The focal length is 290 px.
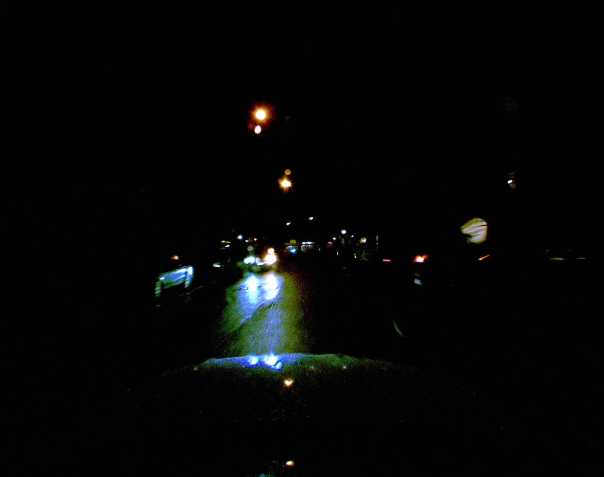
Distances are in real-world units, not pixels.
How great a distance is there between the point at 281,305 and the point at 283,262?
39443mm

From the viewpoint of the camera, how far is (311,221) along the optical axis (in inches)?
1921

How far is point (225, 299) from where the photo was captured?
8.61 meters

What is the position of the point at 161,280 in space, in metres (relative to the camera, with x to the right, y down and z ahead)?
(-5.11, 1.48, 10.04)

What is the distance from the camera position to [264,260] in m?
20.6

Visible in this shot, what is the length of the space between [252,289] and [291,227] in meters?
36.9

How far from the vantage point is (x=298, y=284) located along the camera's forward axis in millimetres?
10906

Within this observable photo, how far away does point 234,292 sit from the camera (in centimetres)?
976

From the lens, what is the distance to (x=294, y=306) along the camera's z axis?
7.29m

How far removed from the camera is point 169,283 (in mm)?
10302

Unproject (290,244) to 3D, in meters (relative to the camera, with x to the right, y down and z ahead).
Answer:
(-2.16, 0.95, 46.86)

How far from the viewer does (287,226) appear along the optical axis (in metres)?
47.0

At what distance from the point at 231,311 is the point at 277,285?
451cm

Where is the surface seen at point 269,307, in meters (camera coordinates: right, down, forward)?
(-0.87, 1.76, 7.29)

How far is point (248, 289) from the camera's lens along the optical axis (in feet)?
33.8
